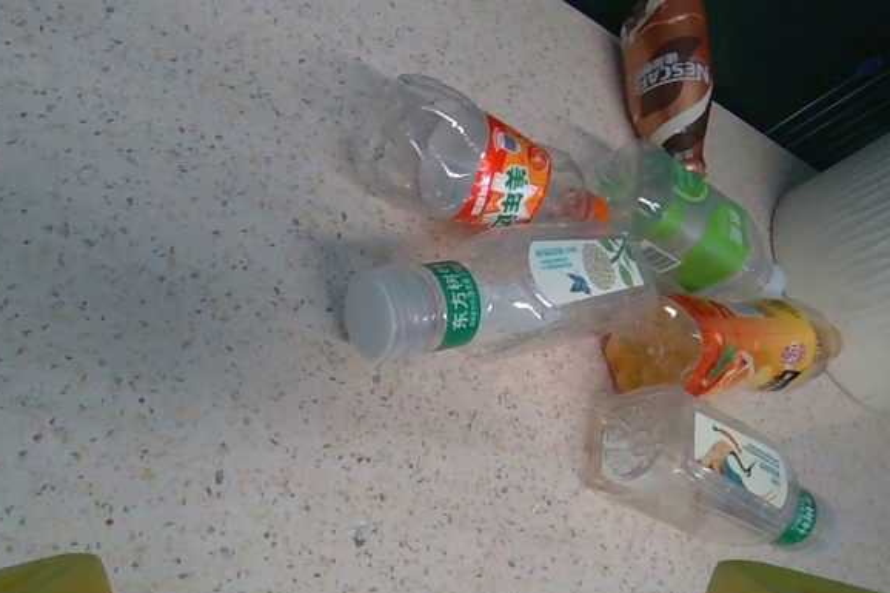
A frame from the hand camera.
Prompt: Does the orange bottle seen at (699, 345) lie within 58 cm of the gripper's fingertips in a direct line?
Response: yes

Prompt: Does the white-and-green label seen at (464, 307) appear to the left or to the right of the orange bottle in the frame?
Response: left

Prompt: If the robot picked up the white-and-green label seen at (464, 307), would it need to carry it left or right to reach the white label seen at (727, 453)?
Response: right

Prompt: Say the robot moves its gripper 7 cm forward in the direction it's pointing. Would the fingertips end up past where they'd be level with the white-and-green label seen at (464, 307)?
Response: no

